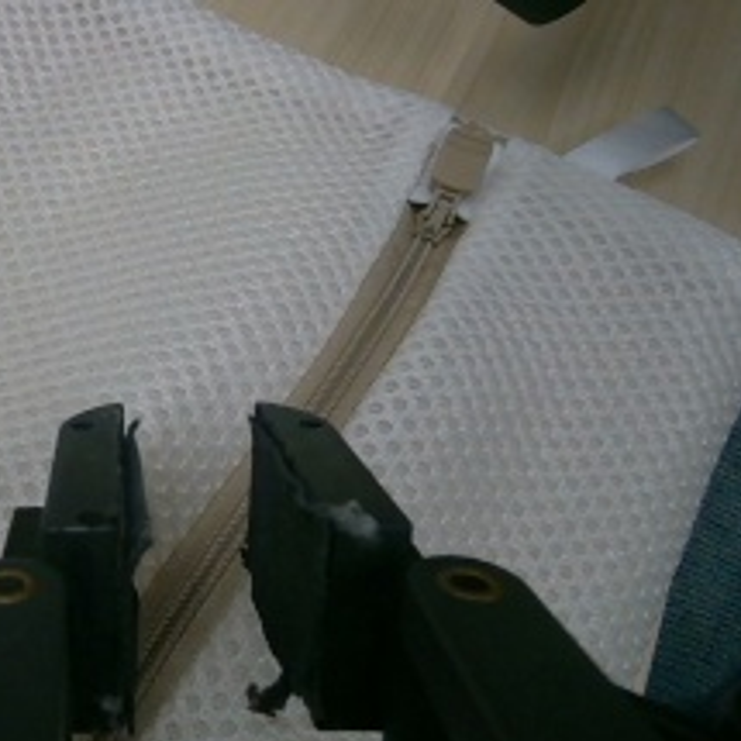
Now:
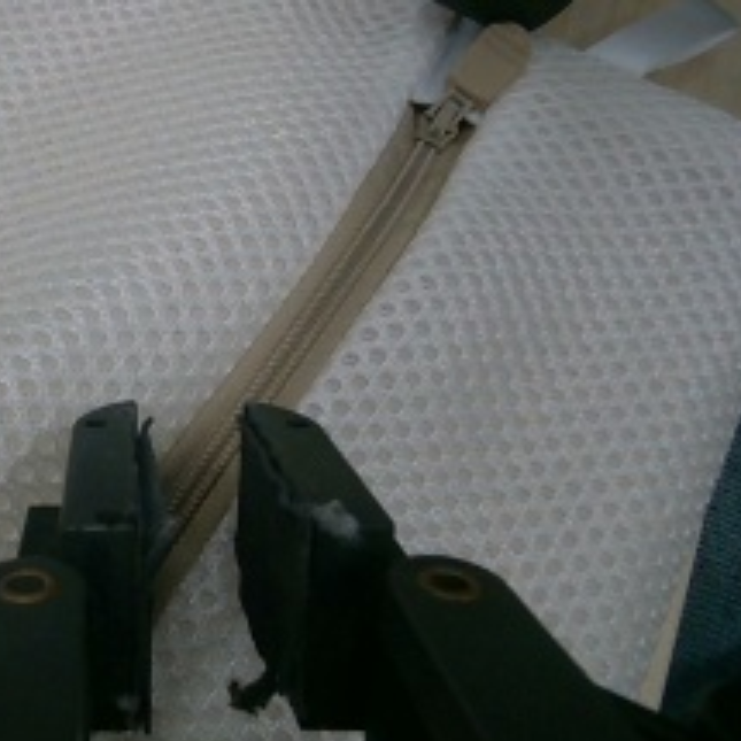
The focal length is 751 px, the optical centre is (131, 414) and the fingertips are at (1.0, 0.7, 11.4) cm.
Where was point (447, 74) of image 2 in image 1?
[431, 173]
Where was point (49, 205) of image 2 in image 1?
[91, 296]
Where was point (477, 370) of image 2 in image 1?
[473, 440]
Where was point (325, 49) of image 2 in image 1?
[332, 157]
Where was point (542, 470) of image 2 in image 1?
[530, 532]
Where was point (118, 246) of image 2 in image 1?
[153, 336]
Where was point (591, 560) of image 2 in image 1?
[570, 615]
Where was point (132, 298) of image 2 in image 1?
[166, 380]
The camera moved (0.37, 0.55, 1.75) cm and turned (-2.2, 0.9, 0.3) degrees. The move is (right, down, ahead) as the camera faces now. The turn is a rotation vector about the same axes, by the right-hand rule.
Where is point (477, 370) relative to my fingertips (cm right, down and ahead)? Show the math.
In image 1: (473, 440)
Lens distortion: small
Without the rotation = (473, 440) rotated by (2.2, -0.9, -0.3) degrees = (459, 409)
Disparity in y = 409 - 370 = 39 px
Pixels from centre = 409 - 414 = -5 px
Depth = (focal length · move down - pixels from centre · move ahead) / disparity = (751 · 0.55 - (-5) · 1.75) / 39 = (413.05 - (-8.75)) / 39 = 421.8 / 39 = 10.8 cm
Right of the camera = (x - centre x) · depth / focal length = (477 - 131) · 10.8 / 751 = 5.0 cm
Down from the camera = (y - centre y) · depth / focal length = (370 - 414) · 10.8 / 751 = -0.6 cm
From the fingertips = (right, down, depth) - fingertips = (5.0, -0.6, 10.8) - (1.0, 0.7, 11.4) = (4.0, -1.3, -0.6) cm
Would the fingertips close on that exact spot? maybe
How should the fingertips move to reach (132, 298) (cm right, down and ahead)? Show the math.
In image 1: (166, 380)
Lens distortion: small
Without the rotation = (166, 380) rotated by (2.2, -0.9, -0.3) degrees = (154, 351)
Disparity in y = 351 - 298 = 53 px
Pixels from centre = 351 - 414 = -63 px
Depth = (focal length · move down - pixels from centre · move ahead) / disparity = (751 · 0.55 - (-63) · 1.75) / 53 = (413.05 - (-110.25)) / 53 = 523.3 / 53 = 9.9 cm
Right of the camera = (x - centre x) · depth / focal length = (132 - 131) · 9.9 / 751 = 0.0 cm
Down from the camera = (y - centre y) · depth / focal length = (298 - 414) · 9.9 / 751 = -1.5 cm
From the fingertips = (right, down, depth) - fingertips = (0.0, -1.5, 9.9) - (1.0, 0.7, 11.4) = (-1.0, -2.2, -1.5) cm
Would the fingertips close on that exact spot? no
